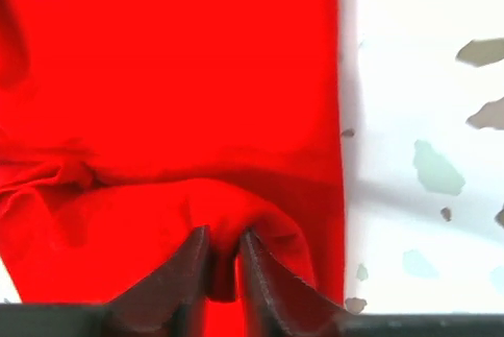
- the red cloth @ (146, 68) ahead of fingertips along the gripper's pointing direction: 7.7 cm
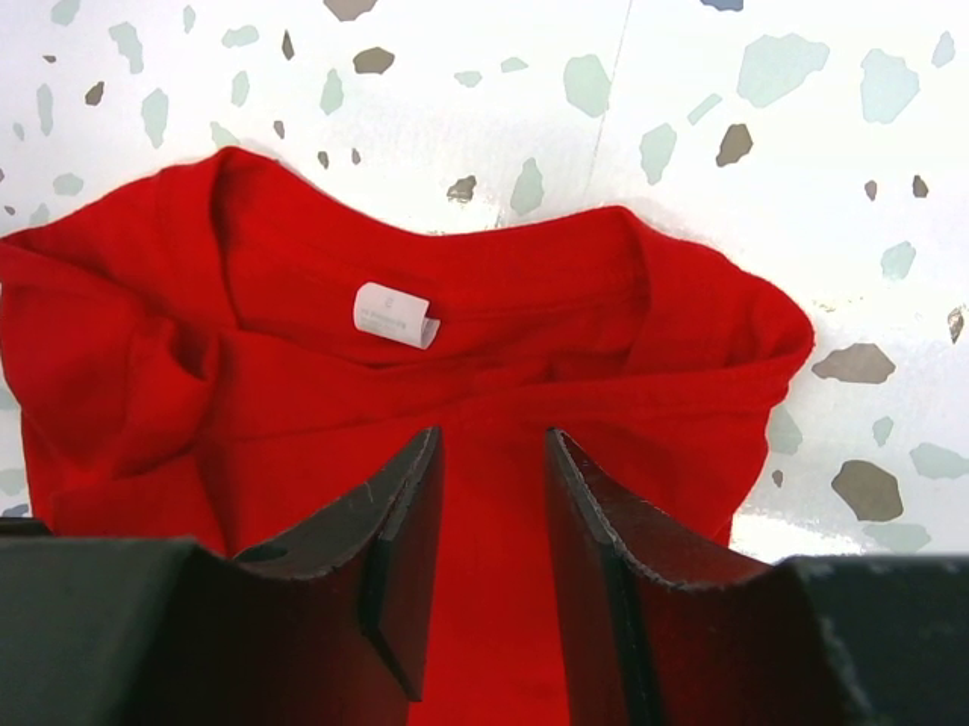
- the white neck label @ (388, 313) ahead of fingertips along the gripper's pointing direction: 4.9 cm
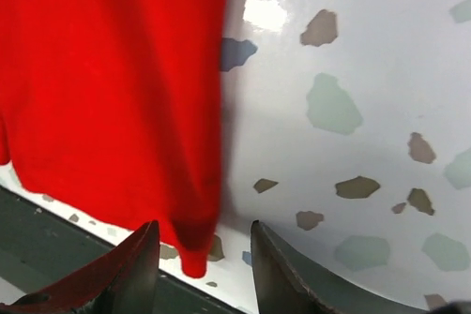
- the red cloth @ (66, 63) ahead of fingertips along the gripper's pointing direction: 4.7 cm
